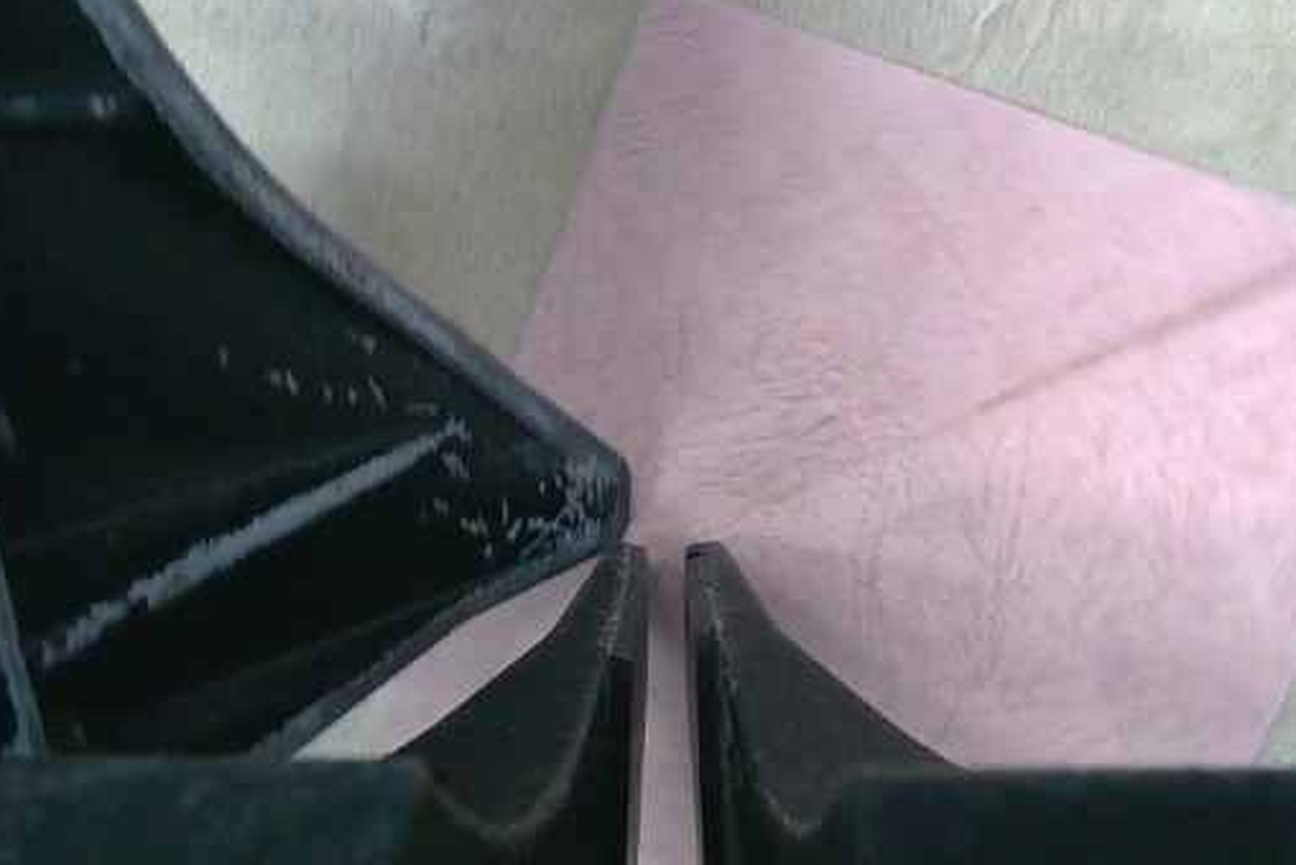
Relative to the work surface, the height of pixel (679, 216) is 0.000 meters.
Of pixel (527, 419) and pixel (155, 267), pixel (527, 419) is lower.
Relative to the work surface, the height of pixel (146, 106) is 0.079 meters.
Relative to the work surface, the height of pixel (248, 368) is 0.058 meters.
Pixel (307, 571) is 0.049 meters above the work surface.
